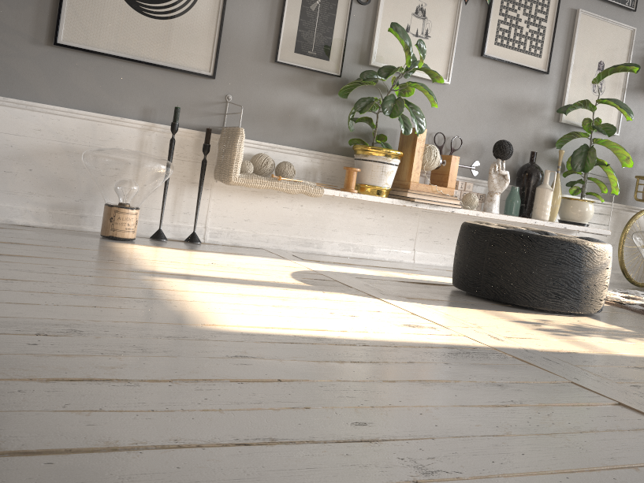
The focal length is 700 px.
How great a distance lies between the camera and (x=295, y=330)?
1975 mm

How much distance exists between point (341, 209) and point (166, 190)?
1.09 metres

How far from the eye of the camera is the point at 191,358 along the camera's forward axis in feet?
5.01

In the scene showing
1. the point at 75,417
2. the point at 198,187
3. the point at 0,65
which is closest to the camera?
the point at 75,417

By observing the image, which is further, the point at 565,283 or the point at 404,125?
the point at 404,125

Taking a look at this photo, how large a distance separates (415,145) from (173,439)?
3.21 meters

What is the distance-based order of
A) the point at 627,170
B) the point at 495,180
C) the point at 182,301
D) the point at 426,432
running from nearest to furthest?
the point at 426,432 → the point at 182,301 → the point at 495,180 → the point at 627,170

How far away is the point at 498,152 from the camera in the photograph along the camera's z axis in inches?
174

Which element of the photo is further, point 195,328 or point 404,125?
point 404,125

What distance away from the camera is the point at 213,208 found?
388cm

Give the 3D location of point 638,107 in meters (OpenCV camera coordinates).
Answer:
(2.39, -1.01, 5.13)

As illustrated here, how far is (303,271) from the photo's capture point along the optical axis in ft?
10.6

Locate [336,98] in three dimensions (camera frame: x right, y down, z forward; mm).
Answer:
(89, -846, 4097)

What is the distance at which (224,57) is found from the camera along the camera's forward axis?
12.4ft

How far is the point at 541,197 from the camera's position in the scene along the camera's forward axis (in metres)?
4.50

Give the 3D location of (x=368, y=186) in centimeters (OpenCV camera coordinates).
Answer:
(26, -31, 395)

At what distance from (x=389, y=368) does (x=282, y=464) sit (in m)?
0.68

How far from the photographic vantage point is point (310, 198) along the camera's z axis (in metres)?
4.11

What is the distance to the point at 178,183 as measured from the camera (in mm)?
3776

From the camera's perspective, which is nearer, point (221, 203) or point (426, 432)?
point (426, 432)

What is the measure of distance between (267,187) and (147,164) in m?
0.67

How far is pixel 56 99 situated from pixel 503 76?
2.78m

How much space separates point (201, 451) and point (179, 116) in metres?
2.77
